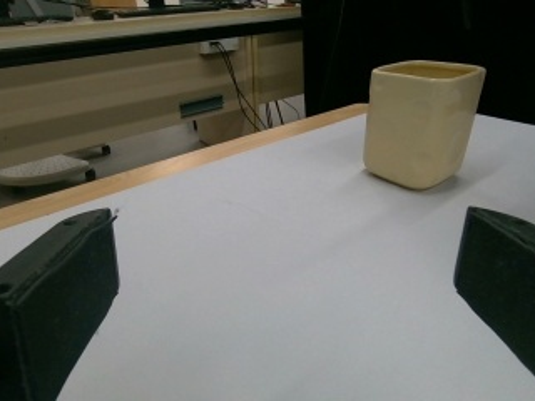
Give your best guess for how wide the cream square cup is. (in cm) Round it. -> About 10 centimeters
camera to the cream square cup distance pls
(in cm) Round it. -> About 31 centimeters
